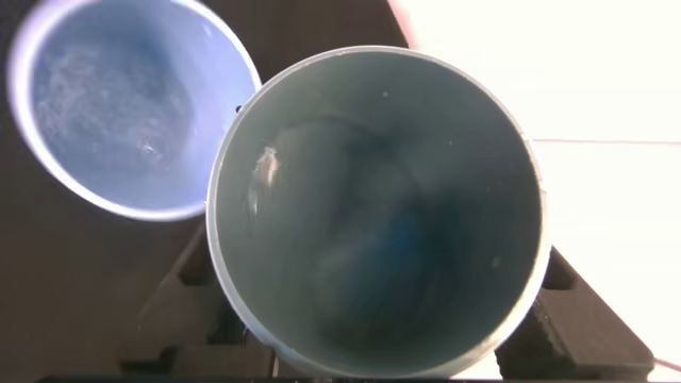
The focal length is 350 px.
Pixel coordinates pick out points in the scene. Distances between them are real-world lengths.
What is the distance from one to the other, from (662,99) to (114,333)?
0.50m

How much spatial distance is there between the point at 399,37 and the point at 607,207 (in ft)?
1.00

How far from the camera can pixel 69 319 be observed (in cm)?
19.4

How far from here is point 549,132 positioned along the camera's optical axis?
38.6 centimetres

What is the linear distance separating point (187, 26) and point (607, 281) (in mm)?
521

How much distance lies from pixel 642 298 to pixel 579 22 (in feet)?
1.10

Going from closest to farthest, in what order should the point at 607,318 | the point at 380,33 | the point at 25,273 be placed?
the point at 607,318, the point at 25,273, the point at 380,33

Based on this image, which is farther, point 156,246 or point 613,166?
point 613,166

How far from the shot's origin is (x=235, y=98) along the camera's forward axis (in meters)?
0.15

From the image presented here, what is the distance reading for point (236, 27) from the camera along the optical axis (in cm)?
23.9

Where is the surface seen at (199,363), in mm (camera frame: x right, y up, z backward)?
(-26, -31, -64)

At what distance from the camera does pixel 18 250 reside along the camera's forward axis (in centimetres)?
17.5

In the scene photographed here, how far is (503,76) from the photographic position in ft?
1.22

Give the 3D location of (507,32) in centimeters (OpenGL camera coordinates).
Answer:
(17.4, 16.7, -35.2)

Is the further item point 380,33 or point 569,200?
point 569,200

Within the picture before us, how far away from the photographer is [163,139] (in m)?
0.19

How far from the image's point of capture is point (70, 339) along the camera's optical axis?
0.641ft
